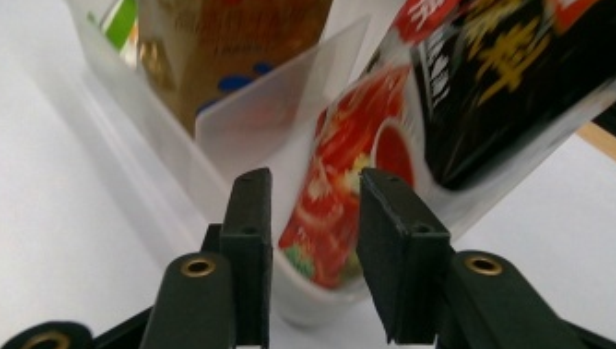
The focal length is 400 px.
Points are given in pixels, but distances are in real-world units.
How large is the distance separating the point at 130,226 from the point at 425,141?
144 mm

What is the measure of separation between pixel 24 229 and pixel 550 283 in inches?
10.58

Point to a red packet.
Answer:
[338,192]

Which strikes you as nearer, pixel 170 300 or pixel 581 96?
pixel 170 300

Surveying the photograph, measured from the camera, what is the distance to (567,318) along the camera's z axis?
0.713ft

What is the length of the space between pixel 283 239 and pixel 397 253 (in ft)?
0.330

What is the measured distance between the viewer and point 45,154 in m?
0.194

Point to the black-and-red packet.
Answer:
[528, 54]

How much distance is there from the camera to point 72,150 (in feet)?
0.657

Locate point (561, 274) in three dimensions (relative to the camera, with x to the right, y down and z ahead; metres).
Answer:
(0.143, 0.056, 0.235)

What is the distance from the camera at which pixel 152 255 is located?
6.98 inches

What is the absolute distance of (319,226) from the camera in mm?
159

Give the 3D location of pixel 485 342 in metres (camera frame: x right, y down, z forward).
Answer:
(0.025, 0.024, 0.058)

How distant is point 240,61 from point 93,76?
0.125 metres

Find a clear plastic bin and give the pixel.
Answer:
[168, 189]

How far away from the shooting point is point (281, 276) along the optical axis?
14.2 centimetres

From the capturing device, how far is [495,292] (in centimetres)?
6.5

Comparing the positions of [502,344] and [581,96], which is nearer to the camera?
[502,344]

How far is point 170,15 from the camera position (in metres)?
0.143

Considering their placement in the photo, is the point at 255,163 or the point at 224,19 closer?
the point at 224,19

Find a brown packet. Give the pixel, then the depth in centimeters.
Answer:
[236, 23], 15.0 centimeters
